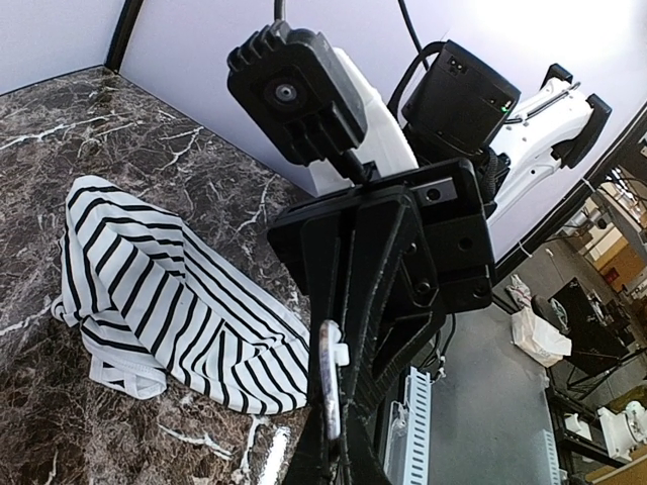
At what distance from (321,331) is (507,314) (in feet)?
2.75

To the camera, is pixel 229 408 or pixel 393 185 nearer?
pixel 393 185

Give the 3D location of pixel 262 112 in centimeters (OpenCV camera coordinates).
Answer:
(-2.1, -4.8, 12.4)

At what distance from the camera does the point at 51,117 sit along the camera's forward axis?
41.0 cm

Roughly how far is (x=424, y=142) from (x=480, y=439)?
470 millimetres

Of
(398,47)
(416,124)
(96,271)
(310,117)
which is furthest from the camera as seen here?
(398,47)

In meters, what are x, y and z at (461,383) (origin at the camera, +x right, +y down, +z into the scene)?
(0.235, 0.234, 0.505)

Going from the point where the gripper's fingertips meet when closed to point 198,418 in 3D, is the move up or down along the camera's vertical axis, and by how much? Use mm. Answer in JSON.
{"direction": "down", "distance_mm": 109}

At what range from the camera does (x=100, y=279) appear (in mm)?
239

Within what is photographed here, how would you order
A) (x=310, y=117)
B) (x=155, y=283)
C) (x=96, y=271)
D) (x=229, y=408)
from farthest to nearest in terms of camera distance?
(x=229, y=408)
(x=155, y=283)
(x=96, y=271)
(x=310, y=117)

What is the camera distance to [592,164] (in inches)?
21.24

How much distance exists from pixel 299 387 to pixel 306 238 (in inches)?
10.20

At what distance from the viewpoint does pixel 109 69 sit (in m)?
0.64

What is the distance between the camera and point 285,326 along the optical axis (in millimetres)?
400

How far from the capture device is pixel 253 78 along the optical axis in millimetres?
112

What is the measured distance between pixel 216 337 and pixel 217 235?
0.540 feet

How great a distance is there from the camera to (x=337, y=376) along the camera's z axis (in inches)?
3.97

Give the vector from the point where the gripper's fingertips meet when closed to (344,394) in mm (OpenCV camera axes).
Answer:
(5, -8, 6)

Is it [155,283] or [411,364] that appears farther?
[411,364]

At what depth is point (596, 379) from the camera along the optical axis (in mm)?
2475

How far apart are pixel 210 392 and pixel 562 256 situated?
5498 mm

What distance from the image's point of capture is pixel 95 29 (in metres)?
0.52

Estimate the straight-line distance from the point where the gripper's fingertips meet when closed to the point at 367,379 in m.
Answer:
0.02

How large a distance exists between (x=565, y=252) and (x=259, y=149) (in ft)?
17.65

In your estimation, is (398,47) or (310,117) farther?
(398,47)

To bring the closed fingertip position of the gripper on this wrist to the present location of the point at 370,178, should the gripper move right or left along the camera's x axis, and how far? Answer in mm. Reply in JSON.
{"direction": "right", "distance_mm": 22}

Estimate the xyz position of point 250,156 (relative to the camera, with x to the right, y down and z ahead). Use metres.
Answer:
(-0.142, -0.176, 0.698)
